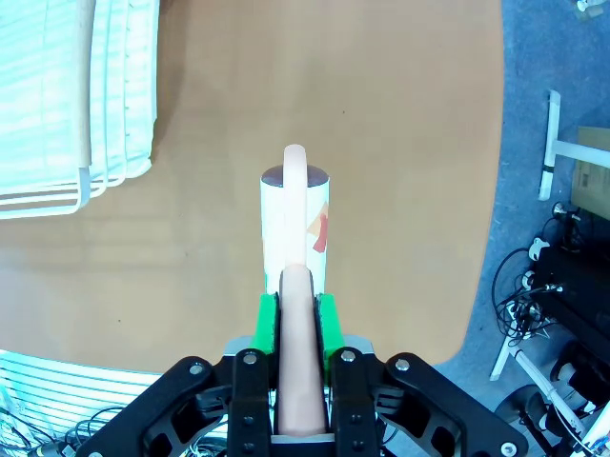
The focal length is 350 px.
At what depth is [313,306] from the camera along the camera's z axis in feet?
0.540

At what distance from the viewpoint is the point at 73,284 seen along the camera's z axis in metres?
0.375

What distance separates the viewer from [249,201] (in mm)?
366

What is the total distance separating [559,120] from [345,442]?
162.5cm

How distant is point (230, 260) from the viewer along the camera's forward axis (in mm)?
386

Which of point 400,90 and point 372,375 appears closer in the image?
point 372,375

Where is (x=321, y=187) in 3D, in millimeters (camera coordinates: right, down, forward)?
(10, -29, 208)

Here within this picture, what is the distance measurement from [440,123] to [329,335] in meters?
0.315

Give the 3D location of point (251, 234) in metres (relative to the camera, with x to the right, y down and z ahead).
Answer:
(-0.060, 0.000, 0.378)

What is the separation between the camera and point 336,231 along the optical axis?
1.270 ft

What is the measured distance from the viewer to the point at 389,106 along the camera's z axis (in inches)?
13.66

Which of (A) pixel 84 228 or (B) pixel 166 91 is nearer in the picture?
(B) pixel 166 91

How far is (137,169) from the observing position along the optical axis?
318 millimetres

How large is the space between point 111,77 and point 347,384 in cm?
31.4

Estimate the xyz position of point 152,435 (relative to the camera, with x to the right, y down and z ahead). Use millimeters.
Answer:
(-47, 62, 86)

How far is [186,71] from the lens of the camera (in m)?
0.314

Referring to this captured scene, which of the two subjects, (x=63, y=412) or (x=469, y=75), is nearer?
(x=469, y=75)

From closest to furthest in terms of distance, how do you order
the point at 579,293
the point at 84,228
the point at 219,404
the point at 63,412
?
the point at 219,404
the point at 84,228
the point at 63,412
the point at 579,293

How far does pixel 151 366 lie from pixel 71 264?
17.8 cm

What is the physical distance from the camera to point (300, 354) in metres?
0.131

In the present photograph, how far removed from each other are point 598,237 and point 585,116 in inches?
23.11

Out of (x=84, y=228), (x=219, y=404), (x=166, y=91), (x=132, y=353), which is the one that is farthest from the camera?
(x=132, y=353)

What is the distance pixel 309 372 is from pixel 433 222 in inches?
12.60
